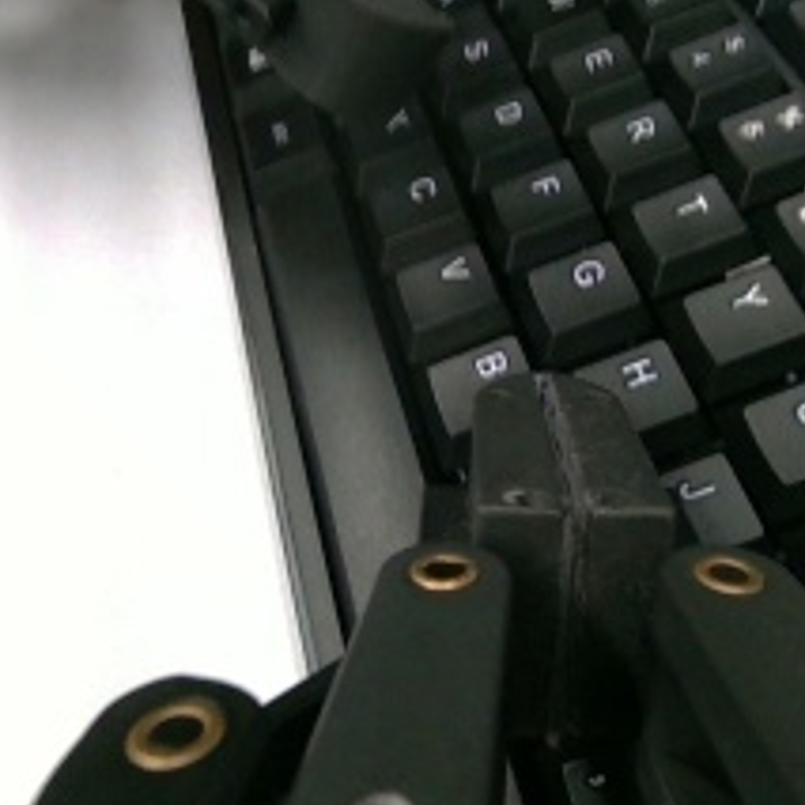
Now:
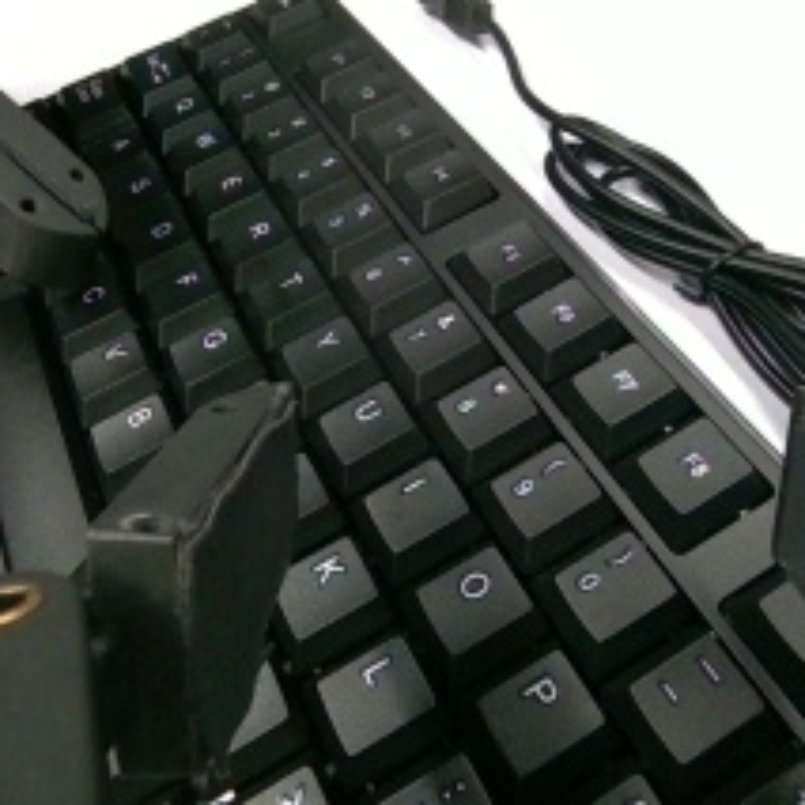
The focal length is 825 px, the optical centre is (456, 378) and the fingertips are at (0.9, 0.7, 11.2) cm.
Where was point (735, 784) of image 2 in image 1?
out of view
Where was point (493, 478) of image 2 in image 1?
out of view
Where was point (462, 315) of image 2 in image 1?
out of view
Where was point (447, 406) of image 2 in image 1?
out of view
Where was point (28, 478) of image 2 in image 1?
[350, 419]
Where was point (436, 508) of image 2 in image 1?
out of view
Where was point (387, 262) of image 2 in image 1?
out of view
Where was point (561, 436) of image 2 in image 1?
out of view
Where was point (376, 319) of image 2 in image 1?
out of view
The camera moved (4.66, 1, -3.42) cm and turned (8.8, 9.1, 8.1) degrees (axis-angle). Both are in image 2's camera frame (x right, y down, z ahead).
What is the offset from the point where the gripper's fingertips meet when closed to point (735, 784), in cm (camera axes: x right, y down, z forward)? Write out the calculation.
Match in image 1: out of view, so can't triangulate
Depth by eye ≈ 10.6 cm
Right of the camera = (x - centre x) * depth / focal length = (735 - 456) * 10.6 / 825 = 3.6 cm
Down from the camera = (y - centre y) * depth / focal length = (784 - 378) * 10.6 / 825 = 5.2 cm
Offset = (right, down, depth) - fingertips = (3.6, 5.2, 10.6) - (0.9, 0.7, 11.2) = (2.7, 4.5, -0.6) cm
If I closed now, would that point be between the fingertips? no
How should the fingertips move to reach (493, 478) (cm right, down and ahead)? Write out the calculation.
Match in image 1: out of view, so can't triangulate
Depth by eye ≈ 13.9 cm
Right of the camera = (x - centre x) * depth / focal length = (493 - 456) * 13.9 / 825 = 0.6 cm
Down from the camera = (y - centre y) * depth / focal length = (478 - 378) * 13.9 / 825 = 1.7 cm
Offset = (right, down, depth) - fingertips = (0.6, 1.7, 13.9) - (0.9, 0.7, 11.2) = (-0.3, 1.0, 2.7) cm
If I closed now, would that point be between the fingertips? no
